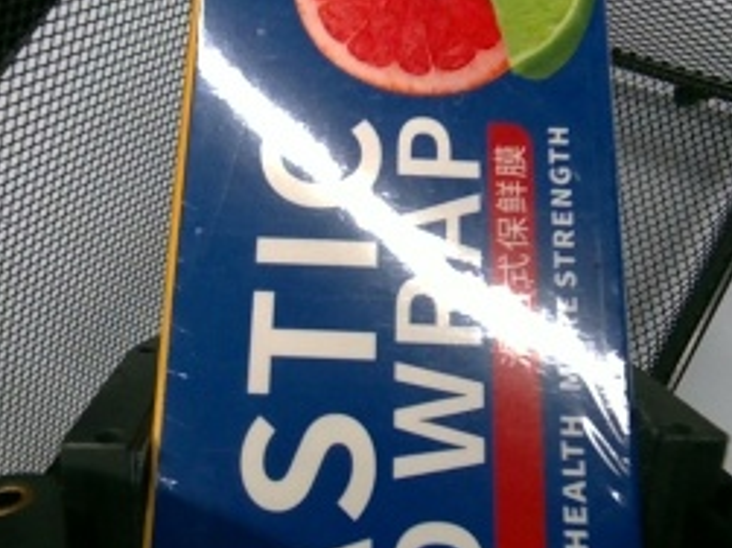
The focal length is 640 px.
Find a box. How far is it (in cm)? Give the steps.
Pixel: (395, 359)
Edges: (161, 329), (625, 329)
Span in pixels = 625 - 161 = 464 px
True span: about 5.2 cm
Distance = focal length * true span / span in pixels = 640 * 5.2 / 464 = 7.2 cm
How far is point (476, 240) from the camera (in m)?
0.07
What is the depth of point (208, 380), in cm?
7.0
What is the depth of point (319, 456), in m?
0.07
